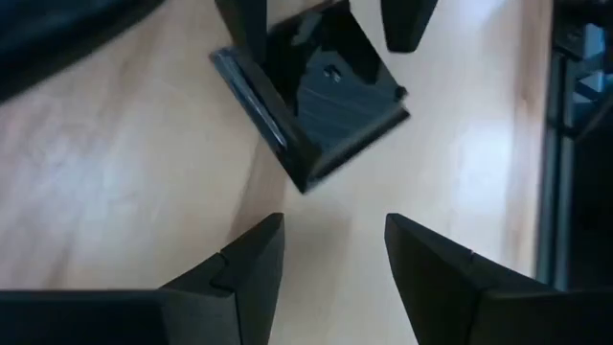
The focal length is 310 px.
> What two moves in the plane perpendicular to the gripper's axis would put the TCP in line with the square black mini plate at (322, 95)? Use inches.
left 0.2, up 1.7
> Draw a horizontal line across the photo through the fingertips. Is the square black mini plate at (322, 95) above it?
yes
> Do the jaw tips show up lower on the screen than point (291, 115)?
yes
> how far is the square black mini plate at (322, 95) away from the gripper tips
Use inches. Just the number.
2.0
